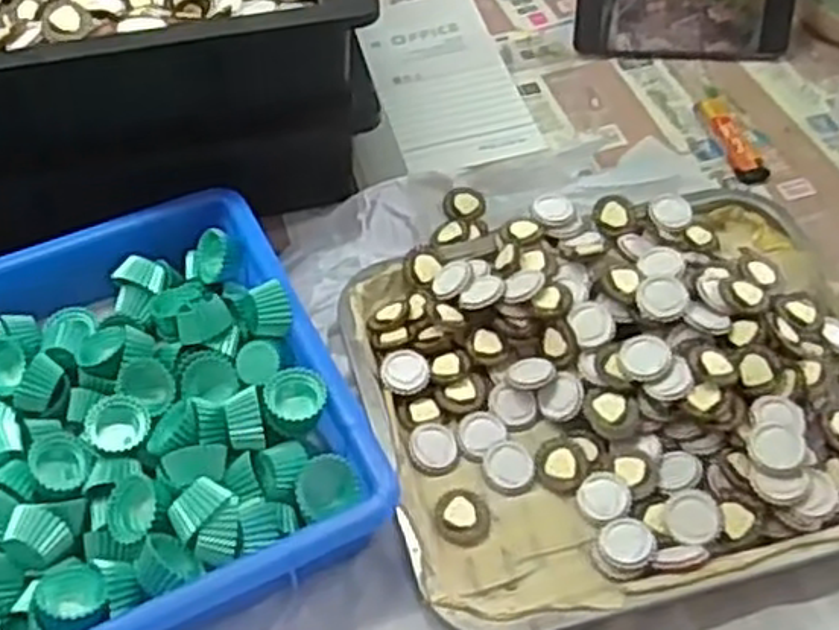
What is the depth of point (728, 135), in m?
0.69
